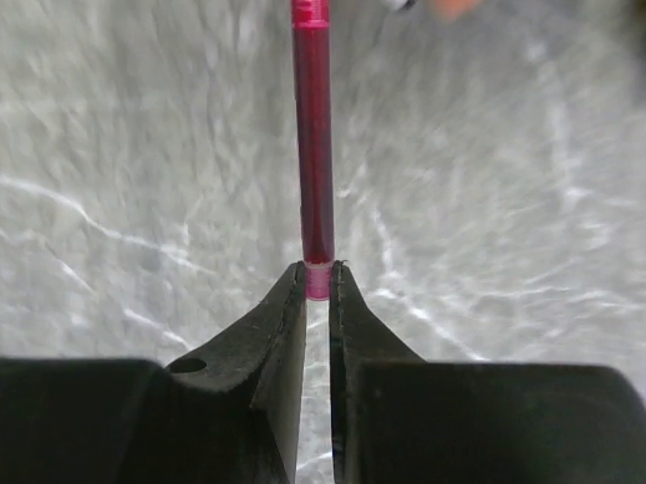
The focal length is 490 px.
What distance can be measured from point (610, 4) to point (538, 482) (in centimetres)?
45.7

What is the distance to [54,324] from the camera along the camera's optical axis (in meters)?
0.286

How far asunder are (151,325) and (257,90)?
0.522 feet

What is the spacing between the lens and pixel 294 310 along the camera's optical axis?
0.108 metres

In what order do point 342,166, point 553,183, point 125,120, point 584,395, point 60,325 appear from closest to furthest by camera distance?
1. point 584,395
2. point 125,120
3. point 60,325
4. point 342,166
5. point 553,183

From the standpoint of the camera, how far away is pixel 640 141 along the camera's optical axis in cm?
44.2

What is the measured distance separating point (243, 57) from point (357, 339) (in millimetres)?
232

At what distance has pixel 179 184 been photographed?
0.288 meters

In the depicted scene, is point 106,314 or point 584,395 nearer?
point 584,395

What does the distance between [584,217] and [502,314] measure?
0.119 meters

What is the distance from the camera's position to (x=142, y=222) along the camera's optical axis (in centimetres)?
28.6

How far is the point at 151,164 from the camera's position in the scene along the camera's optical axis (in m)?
0.278

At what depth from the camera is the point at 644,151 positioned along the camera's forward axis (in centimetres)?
44.9

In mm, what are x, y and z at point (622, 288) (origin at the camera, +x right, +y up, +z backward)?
(315, -48, -505)

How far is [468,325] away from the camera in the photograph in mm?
427

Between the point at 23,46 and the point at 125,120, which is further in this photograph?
the point at 125,120

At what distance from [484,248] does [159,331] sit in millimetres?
260

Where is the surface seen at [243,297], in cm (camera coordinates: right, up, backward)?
(-5.3, -3.7, -33.0)

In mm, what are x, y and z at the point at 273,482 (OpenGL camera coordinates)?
(-7, -33, -69)

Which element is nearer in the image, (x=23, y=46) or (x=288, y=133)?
(x=23, y=46)

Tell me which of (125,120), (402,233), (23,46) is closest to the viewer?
(23,46)

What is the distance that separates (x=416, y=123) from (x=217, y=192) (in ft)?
0.478

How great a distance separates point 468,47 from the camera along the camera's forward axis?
13.21 inches
